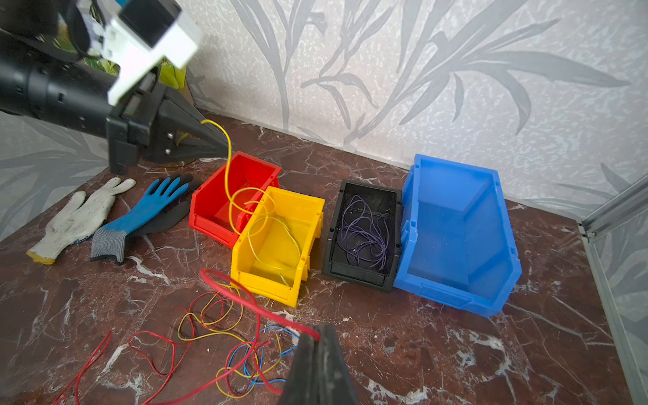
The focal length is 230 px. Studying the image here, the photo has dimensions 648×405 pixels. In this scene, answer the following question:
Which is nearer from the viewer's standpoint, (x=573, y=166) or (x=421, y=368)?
(x=421, y=368)

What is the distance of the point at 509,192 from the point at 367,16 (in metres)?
0.519

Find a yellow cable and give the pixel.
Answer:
(227, 168)

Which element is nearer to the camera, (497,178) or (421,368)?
(421,368)

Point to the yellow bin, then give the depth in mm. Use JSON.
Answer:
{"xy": [266, 286], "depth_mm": 381}

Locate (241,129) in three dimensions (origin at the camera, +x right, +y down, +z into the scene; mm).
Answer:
(-236, -216, 712)

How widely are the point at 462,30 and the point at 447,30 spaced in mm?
25

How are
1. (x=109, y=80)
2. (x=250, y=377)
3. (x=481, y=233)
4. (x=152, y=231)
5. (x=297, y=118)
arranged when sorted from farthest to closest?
(x=297, y=118) → (x=152, y=231) → (x=481, y=233) → (x=250, y=377) → (x=109, y=80)

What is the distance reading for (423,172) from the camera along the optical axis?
480 mm

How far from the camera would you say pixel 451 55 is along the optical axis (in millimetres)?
449

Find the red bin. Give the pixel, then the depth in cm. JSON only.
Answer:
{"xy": [210, 224], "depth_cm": 44.8}

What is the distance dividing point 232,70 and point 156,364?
2.244ft

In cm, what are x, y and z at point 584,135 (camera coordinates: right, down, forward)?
(52.5, -12.5, 44.5)

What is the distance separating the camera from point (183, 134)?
10.24 inches

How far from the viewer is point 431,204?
0.530 meters

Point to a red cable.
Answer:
(259, 304)

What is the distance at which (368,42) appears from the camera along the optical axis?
490 mm

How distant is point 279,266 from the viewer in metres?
0.440

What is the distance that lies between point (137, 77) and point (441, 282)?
0.503 meters

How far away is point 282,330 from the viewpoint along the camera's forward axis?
376mm

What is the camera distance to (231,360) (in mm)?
350
